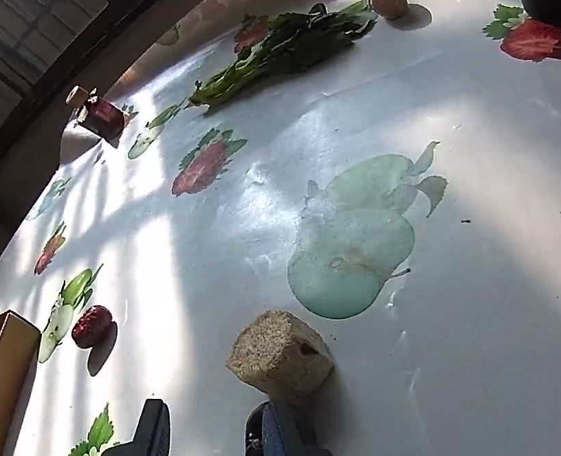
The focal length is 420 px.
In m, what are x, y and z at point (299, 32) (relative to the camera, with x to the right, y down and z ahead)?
(0.020, -0.160, 0.320)

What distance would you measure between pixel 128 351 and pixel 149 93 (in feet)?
1.66

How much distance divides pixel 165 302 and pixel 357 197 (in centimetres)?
12.4

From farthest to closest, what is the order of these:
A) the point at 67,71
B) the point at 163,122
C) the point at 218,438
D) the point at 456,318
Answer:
1. the point at 67,71
2. the point at 163,122
3. the point at 218,438
4. the point at 456,318

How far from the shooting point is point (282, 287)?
19.1 centimetres

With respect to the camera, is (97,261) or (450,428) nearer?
(450,428)

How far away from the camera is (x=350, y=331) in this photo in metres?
0.15

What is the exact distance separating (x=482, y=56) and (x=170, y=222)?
0.781 feet

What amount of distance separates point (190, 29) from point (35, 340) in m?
0.47

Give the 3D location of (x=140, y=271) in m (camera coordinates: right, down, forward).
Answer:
(-0.096, 0.029, 0.277)

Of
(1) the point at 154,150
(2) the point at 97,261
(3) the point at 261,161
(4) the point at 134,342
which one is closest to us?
(4) the point at 134,342

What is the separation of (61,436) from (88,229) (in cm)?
24.3

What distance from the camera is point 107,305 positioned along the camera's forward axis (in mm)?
278

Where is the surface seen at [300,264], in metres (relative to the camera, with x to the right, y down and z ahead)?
(0.009, 0.017, 0.193)

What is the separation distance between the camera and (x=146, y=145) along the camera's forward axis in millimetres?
461

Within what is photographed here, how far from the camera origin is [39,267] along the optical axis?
449 mm

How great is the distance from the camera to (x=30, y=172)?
5.550ft

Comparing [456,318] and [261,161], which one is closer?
[456,318]

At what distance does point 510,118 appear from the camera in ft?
0.57

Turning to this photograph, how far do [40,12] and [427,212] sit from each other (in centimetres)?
177.4

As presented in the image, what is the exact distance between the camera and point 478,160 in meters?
0.17

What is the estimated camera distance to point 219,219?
0.26 meters

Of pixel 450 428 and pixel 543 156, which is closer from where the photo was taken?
pixel 450 428
